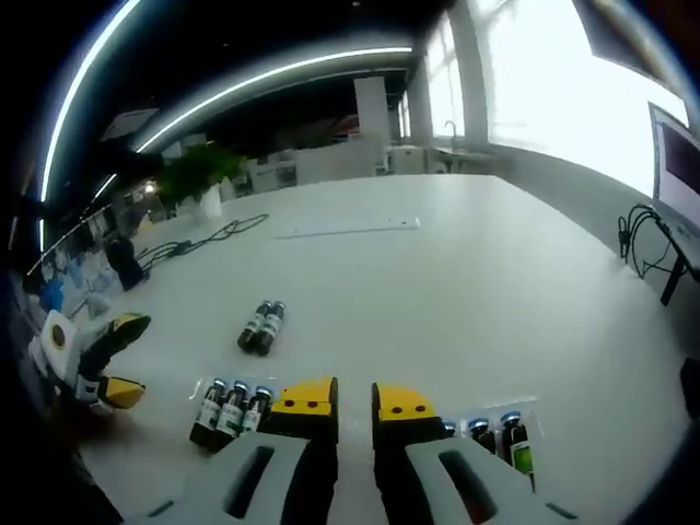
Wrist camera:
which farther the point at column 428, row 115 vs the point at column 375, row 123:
the point at column 375, row 123
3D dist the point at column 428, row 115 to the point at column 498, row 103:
240.2 cm
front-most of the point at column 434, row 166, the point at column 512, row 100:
the point at column 512, row 100
